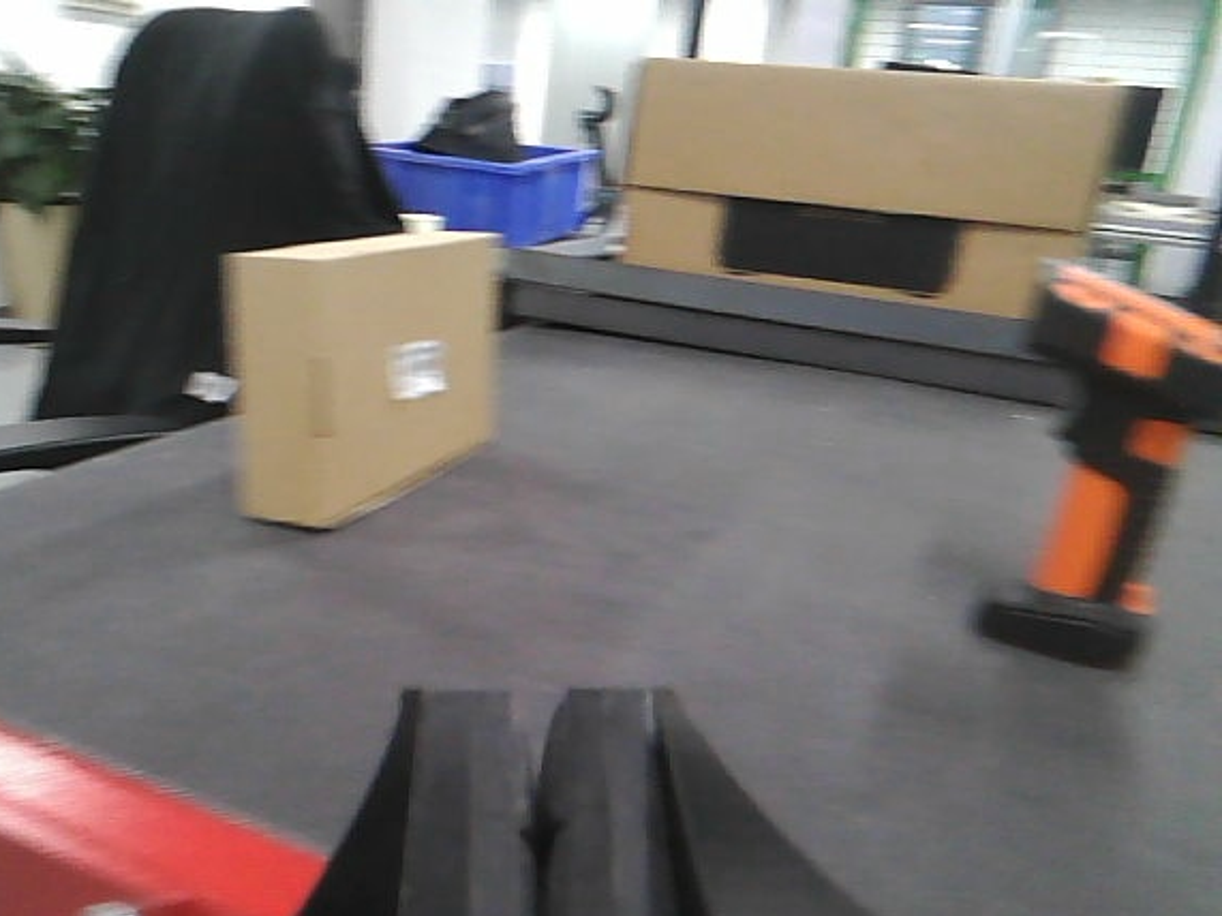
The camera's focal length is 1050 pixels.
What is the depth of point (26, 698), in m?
0.413
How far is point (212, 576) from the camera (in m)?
0.530
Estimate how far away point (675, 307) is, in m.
1.142
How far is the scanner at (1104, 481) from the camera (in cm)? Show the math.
Physical size: about 17.8 cm
Edge pixels: (1071, 661), (1140, 291)
Size in pixels = sqrt((1140 - 1071)^2 + (661 - 291)^2) = 376 px
Distance from the camera = focal length * physical size / size in pixels = 1050 * 17.8 / 376 = 49.7 cm
